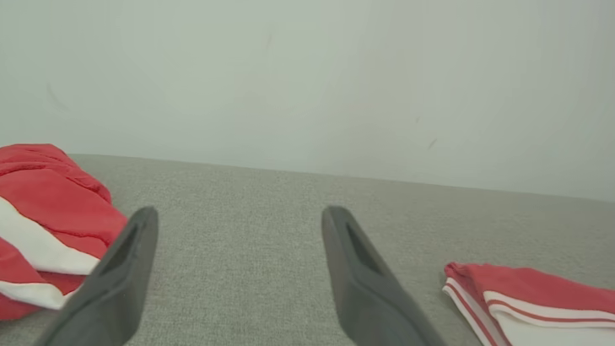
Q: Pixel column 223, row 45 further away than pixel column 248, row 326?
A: yes
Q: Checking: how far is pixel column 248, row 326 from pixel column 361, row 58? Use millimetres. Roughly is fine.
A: 456
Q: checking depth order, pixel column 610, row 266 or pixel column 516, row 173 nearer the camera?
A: pixel column 610, row 266
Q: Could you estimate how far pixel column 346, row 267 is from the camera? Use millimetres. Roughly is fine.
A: 87
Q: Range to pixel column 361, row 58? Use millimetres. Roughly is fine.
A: 603
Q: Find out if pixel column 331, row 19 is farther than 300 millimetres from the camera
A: yes
